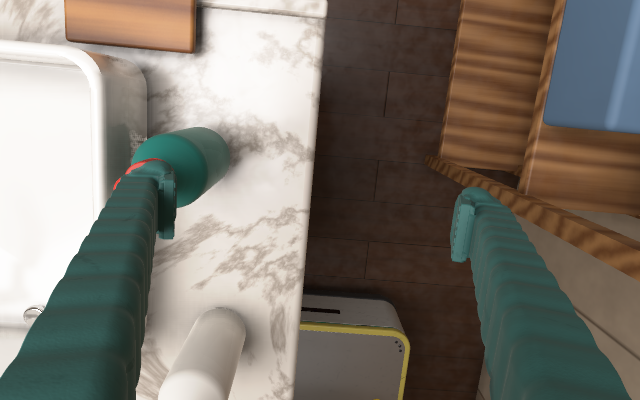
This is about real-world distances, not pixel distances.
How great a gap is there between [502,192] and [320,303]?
0.65 metres

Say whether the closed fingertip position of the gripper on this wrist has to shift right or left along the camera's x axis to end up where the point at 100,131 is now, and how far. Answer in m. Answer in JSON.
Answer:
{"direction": "left", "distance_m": 0.191}

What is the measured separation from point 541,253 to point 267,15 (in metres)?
1.03

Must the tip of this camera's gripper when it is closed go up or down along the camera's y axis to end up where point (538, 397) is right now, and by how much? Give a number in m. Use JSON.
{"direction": "down", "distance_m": 0.037}

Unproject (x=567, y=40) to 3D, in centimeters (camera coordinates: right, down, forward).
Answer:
(37.6, -24.2, 64.8)

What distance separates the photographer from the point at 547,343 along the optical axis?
0.11 meters

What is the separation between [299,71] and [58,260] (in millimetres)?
361

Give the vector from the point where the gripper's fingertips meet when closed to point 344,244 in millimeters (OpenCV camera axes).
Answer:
(81, 137, 1058)

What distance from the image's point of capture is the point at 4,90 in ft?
1.52

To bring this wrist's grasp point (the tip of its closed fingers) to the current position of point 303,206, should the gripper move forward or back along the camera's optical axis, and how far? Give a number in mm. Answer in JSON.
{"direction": "forward", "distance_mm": 205}

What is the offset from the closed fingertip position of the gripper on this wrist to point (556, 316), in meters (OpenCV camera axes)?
(0.071, 0.029, -0.179)

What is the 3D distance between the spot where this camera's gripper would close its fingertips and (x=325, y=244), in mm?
1065

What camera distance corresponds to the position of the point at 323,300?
1264mm

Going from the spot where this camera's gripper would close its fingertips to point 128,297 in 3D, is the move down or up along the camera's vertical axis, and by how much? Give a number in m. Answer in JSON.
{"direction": "down", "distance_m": 0.022}

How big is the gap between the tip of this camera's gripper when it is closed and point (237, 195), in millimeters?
222

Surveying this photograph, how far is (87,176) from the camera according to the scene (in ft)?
1.60

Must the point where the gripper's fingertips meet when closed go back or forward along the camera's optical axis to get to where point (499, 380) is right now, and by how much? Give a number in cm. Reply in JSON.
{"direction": "back", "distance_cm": 18.0}

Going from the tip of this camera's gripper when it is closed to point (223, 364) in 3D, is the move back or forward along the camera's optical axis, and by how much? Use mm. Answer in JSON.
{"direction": "forward", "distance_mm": 134}

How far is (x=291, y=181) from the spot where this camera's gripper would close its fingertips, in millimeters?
202

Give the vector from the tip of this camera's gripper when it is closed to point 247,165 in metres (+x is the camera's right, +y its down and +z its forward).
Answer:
(-0.081, -0.044, 0.192)
